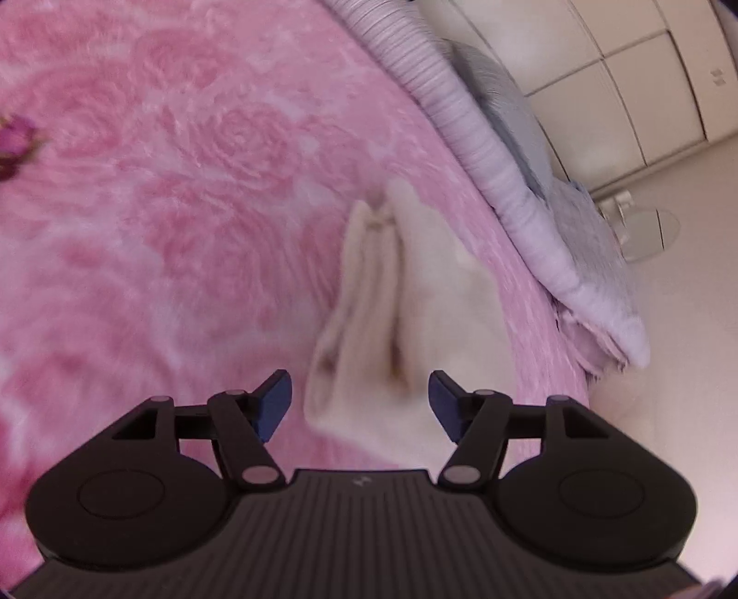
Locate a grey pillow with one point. 512,106
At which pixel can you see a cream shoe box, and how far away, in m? not in frame
